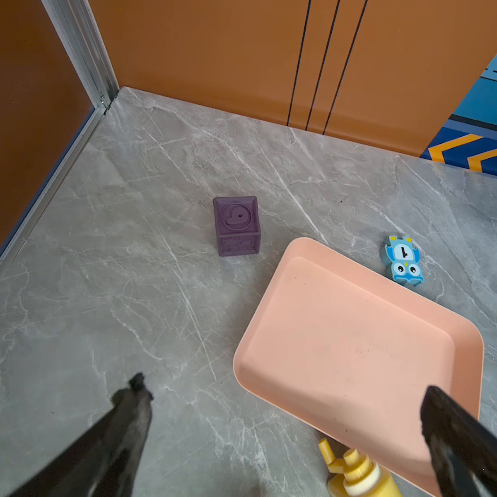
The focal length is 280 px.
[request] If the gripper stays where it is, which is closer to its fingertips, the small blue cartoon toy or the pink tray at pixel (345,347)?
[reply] the pink tray
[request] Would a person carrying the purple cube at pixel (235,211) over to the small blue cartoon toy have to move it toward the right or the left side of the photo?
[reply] right
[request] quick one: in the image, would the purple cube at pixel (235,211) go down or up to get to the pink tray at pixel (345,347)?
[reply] down
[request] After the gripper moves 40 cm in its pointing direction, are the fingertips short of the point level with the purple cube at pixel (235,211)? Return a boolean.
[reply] false
